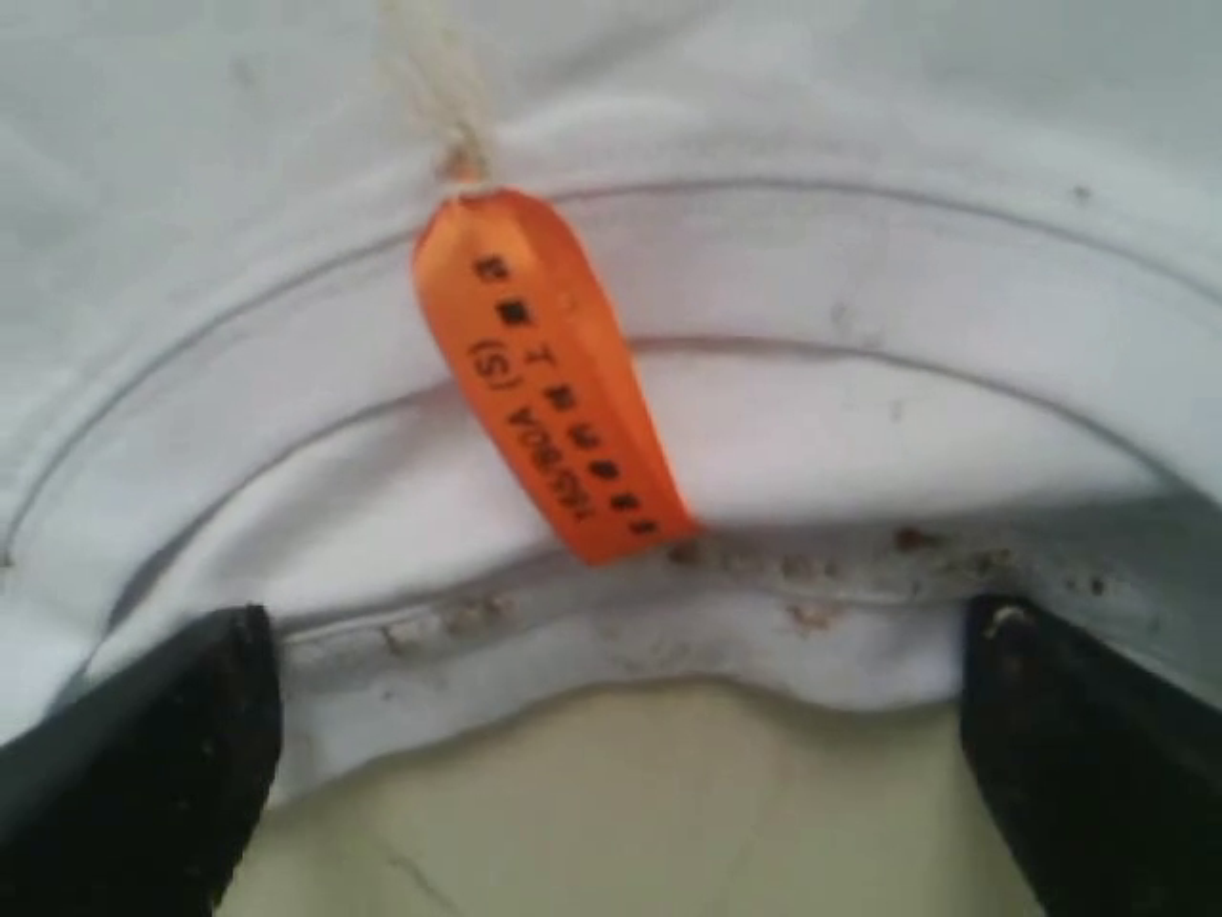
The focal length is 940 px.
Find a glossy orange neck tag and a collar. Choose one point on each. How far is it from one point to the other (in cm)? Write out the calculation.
Glossy orange neck tag: at (545, 373), depth ≈ 10.2 cm
Collar: at (764, 287), depth ≈ 10.4 cm
Difference across the image ≈ 2.6 cm
Depth difference = 10.4 - 10.2 = 0.2 cm
Total distance = √(difference across the image² + depth difference²) = √(2.6² + 0.2²) = 2.6 cm
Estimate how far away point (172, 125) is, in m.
0.105
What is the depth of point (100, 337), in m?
0.113
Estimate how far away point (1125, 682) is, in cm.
9.1
